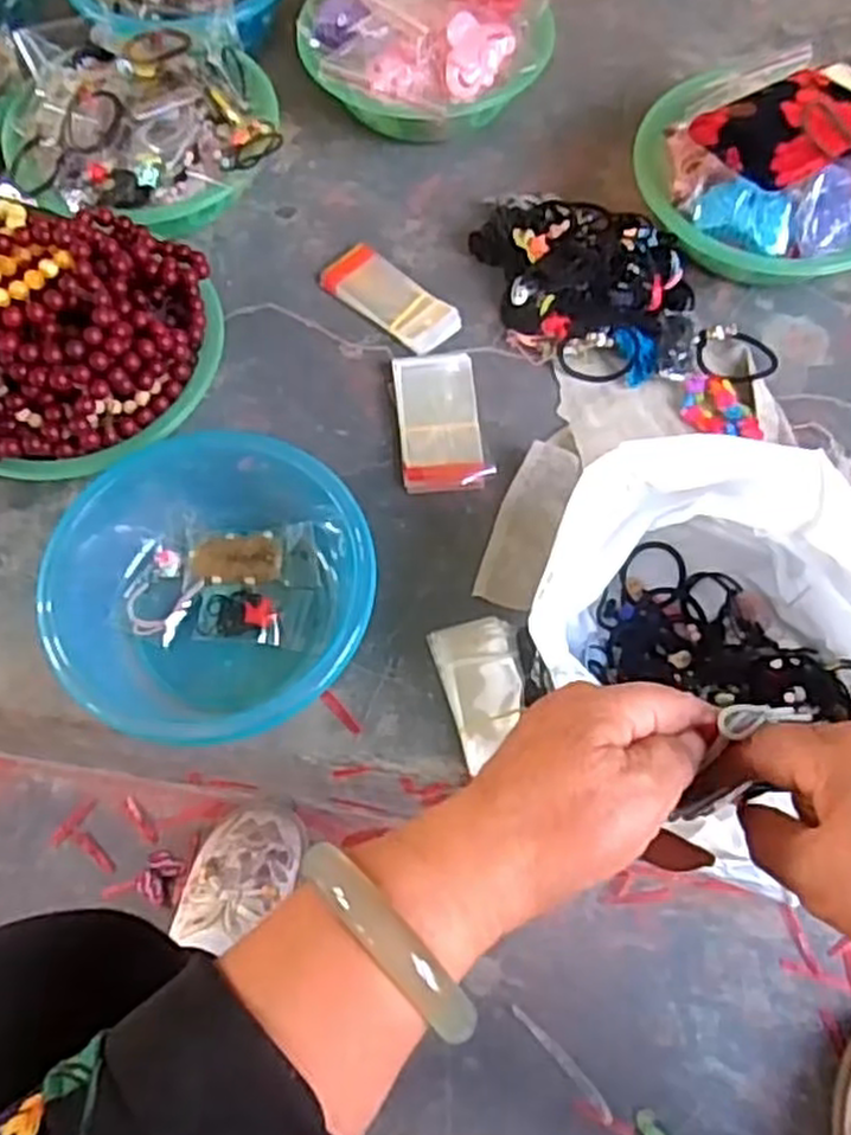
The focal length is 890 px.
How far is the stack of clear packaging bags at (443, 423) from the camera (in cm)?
72.6
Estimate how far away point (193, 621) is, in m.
0.607
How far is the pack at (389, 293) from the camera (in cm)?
78.5
